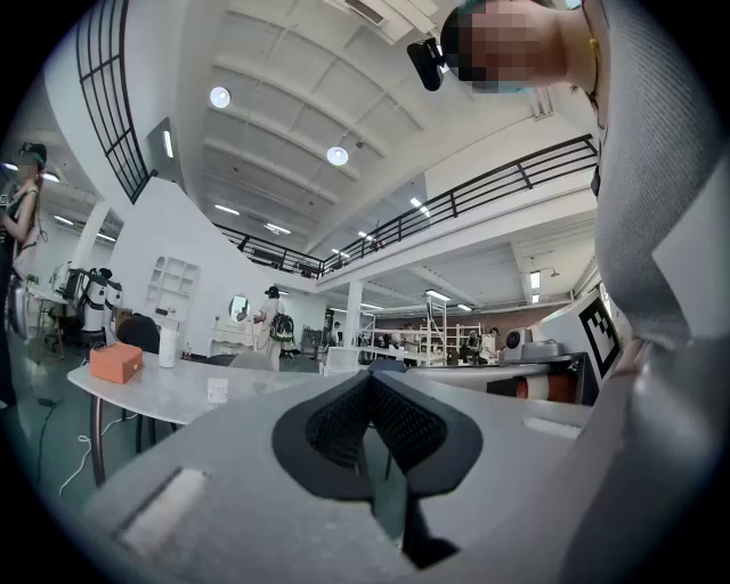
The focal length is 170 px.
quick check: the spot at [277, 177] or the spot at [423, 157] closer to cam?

The spot at [423, 157].

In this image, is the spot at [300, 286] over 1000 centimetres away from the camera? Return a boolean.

False

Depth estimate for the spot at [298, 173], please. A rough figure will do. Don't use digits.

Five hundred forty-five centimetres.

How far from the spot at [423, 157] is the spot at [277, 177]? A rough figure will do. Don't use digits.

Five hundred eighteen centimetres.

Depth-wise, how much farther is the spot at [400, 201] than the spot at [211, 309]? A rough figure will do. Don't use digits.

Three hundred thirty-six centimetres.

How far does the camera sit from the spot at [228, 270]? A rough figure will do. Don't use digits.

Three hundred nineteen centimetres.

